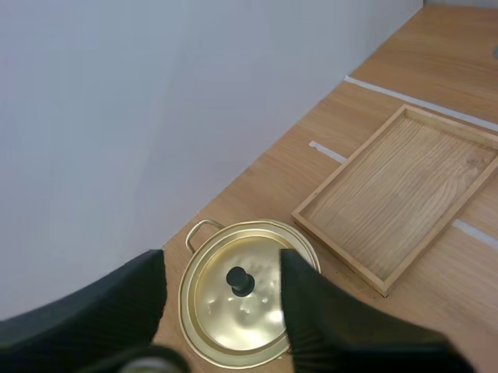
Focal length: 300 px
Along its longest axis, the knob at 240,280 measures 3 cm.
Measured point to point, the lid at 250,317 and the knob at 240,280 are 4 cm apart.
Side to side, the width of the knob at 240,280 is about 2 cm.
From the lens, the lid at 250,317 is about 32 cm away.
